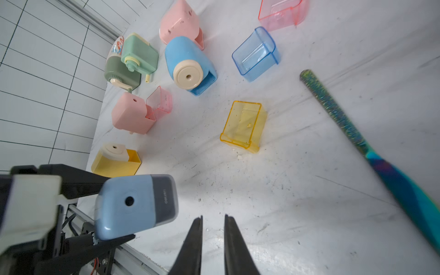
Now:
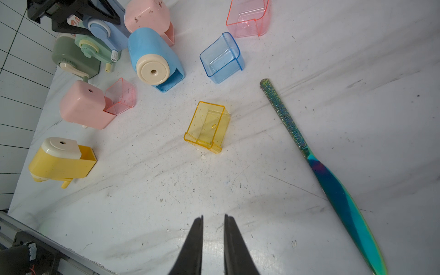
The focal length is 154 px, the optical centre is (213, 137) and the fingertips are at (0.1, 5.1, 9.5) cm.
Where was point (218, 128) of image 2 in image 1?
[255, 127]
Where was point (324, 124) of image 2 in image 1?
[388, 114]
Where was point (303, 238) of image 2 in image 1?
[365, 250]
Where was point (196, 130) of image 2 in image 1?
[231, 130]
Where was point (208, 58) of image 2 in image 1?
[241, 57]
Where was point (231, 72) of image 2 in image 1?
[265, 68]
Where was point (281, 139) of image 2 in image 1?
[330, 135]
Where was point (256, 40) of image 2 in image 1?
[293, 29]
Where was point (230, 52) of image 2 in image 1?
[264, 47]
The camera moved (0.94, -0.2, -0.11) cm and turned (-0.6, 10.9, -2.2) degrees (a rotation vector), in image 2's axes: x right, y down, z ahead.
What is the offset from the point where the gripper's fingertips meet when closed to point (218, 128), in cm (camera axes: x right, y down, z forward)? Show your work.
Same point in image 1: (255, 127)
Lens distortion: small
With the camera's turn undone = (255, 127) rotated by (0.6, -10.9, 2.2) degrees = (225, 127)
Disparity in x = 225 - 218 = 7 px, too small to triangulate
Depth by eye: about 20.5 cm
Right of the camera: about 0.6 cm
Down from the camera: about -1.0 cm
Offset = (right, down, depth) - fingertips = (0.6, -1.0, 20.5) - (0.1, 5.1, 9.5) = (0.5, -6.1, 11.0) cm
If I closed now, would that point be between the fingertips? no
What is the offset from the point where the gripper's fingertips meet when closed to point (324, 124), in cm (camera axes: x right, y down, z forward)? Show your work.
Same point in image 1: (388, 114)
Lens distortion: small
With the camera's turn undone = (388, 114) rotated by (0.6, -10.9, 2.2) degrees = (333, 121)
Disparity in x = 333 - 324 = 9 px, too small to triangulate
Depth by eye: about 18.5 cm
Right of the camera = (x - centre x) * depth / focal length = (324 - 213) * 18.5 / 154 = 13.3 cm
Down from the camera = (y - centre y) * depth / focal length = (124 - 137) * 18.5 / 154 = -1.6 cm
Offset = (right, down, depth) - fingertips = (13.3, -1.6, 18.5) - (0.1, 5.1, 9.5) = (13.2, -6.7, 9.0) cm
If I closed now, would that point be between the fingertips? no
